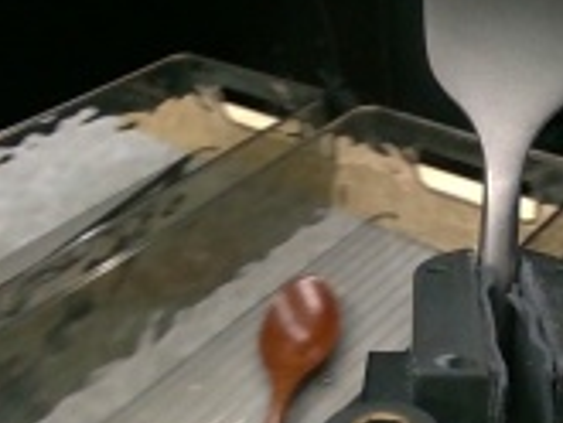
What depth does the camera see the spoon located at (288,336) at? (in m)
around 0.370 m
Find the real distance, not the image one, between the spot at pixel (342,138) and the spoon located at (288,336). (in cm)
around 12.8 cm
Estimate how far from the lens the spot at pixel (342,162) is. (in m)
around 0.441 m
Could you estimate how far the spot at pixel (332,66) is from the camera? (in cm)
around 163.6 cm
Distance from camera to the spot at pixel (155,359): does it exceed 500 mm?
no
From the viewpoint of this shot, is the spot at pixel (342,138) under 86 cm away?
yes
